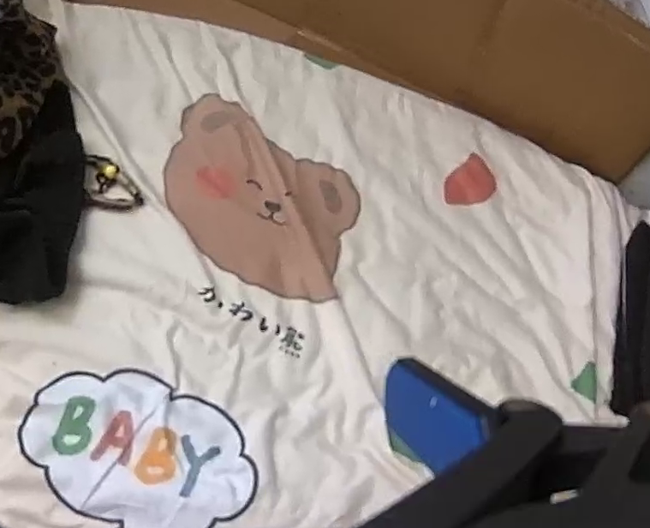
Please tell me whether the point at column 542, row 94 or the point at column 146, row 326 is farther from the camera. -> The point at column 542, row 94.
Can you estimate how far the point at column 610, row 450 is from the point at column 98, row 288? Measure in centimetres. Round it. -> ~50 cm.
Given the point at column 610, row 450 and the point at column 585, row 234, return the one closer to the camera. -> The point at column 610, row 450.
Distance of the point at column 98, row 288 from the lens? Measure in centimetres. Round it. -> ~53 cm.
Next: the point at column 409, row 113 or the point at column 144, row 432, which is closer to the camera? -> The point at column 144, row 432.
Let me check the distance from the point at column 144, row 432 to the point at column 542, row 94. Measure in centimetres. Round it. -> ~55 cm.
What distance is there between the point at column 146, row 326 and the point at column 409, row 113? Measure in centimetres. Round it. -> ~37 cm.
